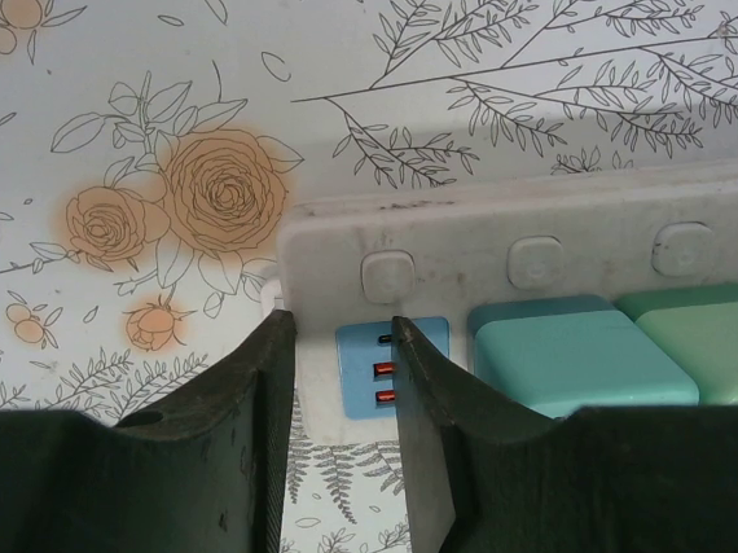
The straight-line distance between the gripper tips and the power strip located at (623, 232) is 84 millimeters.
